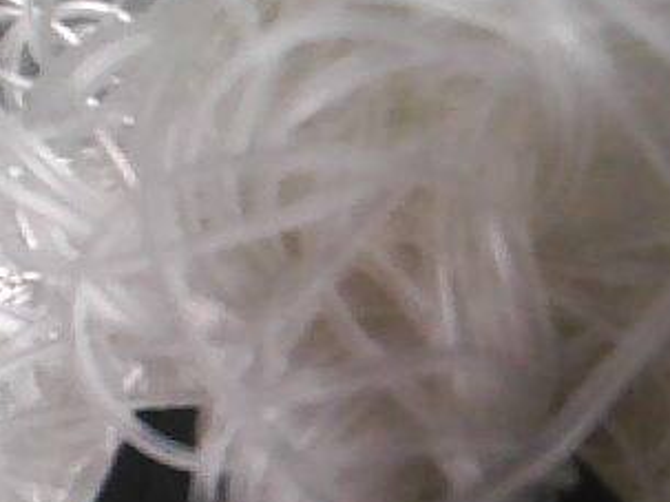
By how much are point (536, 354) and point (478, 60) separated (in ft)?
0.101

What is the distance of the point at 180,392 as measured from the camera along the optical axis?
0.102 m

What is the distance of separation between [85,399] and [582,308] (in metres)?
0.051

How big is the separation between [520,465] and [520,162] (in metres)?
0.031

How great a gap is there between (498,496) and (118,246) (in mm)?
46

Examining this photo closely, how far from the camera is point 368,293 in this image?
4.00 inches

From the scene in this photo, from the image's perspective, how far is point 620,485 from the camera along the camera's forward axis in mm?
105

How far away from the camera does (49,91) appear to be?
13.7 centimetres

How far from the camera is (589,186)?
0.110 meters

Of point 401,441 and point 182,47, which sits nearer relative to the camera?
point 401,441

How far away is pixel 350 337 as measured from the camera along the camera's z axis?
0.327ft

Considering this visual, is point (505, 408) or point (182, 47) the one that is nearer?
point (505, 408)

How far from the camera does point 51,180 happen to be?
125mm

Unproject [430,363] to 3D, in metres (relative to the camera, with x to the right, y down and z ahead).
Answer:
(0.008, 0.010, 0.098)

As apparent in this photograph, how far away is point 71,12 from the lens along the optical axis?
0.165 meters

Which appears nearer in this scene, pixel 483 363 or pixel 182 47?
pixel 483 363

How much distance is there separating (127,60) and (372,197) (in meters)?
0.040

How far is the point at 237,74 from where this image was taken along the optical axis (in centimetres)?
11.2

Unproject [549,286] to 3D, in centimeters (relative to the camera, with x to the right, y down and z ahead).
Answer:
(2.1, 0.3, 10.7)

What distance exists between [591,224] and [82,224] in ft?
0.180

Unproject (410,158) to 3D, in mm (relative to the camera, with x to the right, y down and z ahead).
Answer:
(7, -9, 106)
